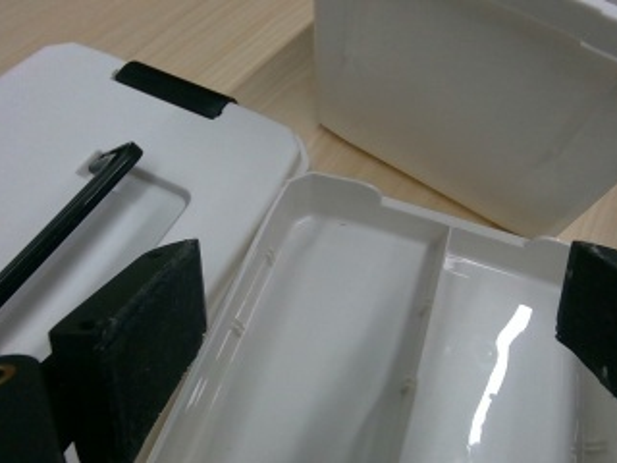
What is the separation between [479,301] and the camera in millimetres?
209

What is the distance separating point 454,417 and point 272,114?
202 millimetres

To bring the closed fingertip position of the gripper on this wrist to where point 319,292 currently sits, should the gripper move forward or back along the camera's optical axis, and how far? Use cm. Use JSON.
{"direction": "forward", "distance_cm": 10.0}

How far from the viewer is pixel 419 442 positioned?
17.8 centimetres

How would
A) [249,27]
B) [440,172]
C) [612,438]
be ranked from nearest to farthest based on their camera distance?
[612,438], [440,172], [249,27]

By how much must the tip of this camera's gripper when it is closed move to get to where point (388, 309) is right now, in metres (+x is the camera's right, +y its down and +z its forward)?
(0.021, 0.032, 0.095)

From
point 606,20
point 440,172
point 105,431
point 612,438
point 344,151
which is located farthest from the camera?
point 344,151

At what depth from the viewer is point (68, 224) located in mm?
170

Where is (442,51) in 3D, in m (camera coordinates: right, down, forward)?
(0.055, -0.074, 0.166)

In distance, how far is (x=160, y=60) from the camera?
0.978ft

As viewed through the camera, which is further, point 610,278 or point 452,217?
point 452,217

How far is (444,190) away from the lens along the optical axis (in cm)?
23.0

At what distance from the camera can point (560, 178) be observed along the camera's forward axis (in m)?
0.176

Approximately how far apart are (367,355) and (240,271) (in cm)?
7.1

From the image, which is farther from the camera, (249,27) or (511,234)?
(249,27)

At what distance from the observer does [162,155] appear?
0.220 metres

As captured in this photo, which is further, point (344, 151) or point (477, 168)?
point (344, 151)

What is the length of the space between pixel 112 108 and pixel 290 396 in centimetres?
17.7

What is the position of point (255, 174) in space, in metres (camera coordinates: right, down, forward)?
(-0.026, -0.029, 0.214)

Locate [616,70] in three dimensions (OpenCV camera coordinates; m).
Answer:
(0.101, -0.053, 0.128)

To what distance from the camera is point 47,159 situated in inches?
8.62

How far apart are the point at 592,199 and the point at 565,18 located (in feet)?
0.287

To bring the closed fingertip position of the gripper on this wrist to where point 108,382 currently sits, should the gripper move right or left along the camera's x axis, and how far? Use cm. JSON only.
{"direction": "left", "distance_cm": 4.9}

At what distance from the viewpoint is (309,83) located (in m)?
0.286

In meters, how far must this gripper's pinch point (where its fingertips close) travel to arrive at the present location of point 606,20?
0.098

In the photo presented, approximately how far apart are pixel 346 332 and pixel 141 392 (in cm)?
13.9

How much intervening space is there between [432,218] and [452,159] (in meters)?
0.032
